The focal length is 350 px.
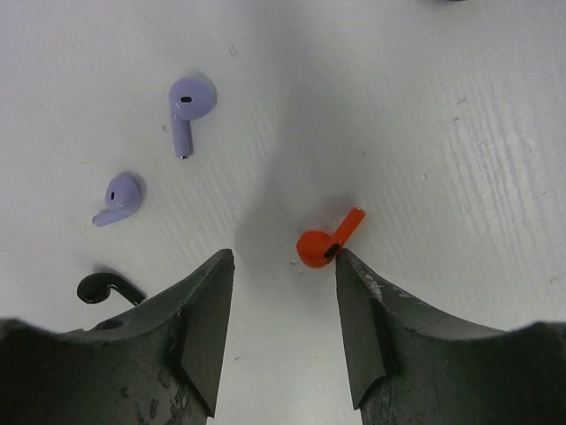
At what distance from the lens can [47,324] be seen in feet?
0.665

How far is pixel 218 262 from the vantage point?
12.4cm

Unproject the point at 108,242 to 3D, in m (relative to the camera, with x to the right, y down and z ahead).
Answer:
(-0.091, 0.015, 0.173)

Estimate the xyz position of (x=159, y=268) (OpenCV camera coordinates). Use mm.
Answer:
(-64, 28, 172)

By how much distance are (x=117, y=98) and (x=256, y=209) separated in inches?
2.97

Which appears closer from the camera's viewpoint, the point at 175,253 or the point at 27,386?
the point at 27,386

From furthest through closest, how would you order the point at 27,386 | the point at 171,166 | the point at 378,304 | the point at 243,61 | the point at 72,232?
the point at 72,232 → the point at 171,166 → the point at 243,61 → the point at 378,304 → the point at 27,386

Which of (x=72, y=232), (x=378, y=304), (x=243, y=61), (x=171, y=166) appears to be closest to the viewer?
(x=378, y=304)

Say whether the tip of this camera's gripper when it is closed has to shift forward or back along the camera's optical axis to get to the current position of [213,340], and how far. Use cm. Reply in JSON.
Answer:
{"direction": "back", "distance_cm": 4.1}

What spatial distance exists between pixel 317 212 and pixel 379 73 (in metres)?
0.058

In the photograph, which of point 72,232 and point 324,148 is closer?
point 324,148

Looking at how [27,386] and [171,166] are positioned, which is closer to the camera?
[27,386]

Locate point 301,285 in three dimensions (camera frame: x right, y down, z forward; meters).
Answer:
(0.006, 0.034, 0.159)

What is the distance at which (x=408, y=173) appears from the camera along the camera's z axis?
132 mm

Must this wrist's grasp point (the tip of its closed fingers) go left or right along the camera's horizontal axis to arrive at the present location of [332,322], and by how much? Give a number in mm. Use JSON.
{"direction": "right", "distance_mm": 23}

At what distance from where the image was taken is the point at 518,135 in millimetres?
121

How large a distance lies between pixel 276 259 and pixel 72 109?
0.112 meters

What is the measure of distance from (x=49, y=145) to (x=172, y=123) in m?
0.067

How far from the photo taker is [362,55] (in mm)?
122

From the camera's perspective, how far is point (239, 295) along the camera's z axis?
16.8cm

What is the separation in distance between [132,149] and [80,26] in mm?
52

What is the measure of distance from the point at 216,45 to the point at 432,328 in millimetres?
120

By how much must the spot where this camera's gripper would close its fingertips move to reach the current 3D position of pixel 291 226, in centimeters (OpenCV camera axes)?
(0.4, -1.3, 0.1)

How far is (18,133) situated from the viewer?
16.1 cm

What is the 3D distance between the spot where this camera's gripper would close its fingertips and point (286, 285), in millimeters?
19

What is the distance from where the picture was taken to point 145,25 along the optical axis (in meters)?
0.133

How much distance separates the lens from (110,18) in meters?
0.135
